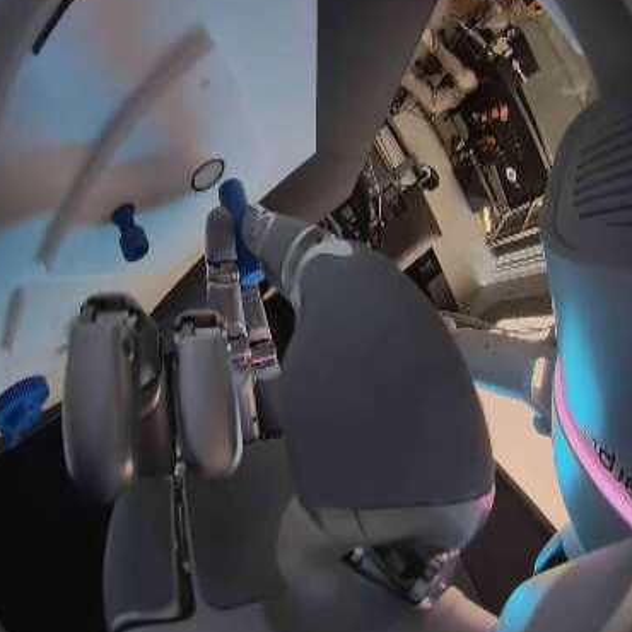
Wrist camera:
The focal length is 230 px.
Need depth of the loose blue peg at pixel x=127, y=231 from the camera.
0.078 metres from the camera.
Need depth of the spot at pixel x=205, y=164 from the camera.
0.106 metres from the camera.
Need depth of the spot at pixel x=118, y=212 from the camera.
0.077 metres from the camera.
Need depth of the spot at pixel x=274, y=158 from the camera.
0.159 metres from the camera.
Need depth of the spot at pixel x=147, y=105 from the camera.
0.053 metres from the camera.
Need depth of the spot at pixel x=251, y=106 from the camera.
0.097 metres from the camera.
